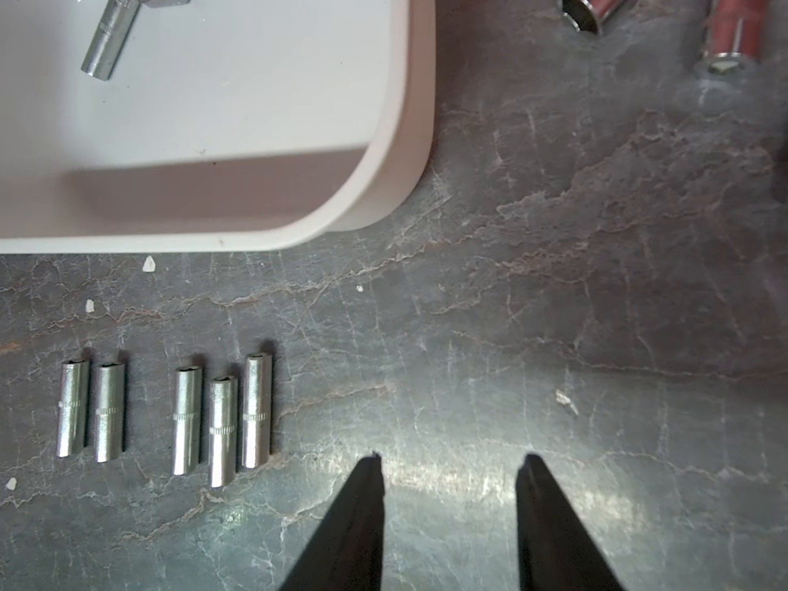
- 10 centimeters forward along the gripper axis — would that still leave it short of the box at column 403, row 71?
- no
- Does the box at column 403, row 71 appear on the left or right relative to the tool tip?
- The box at column 403, row 71 lies to the gripper's left.
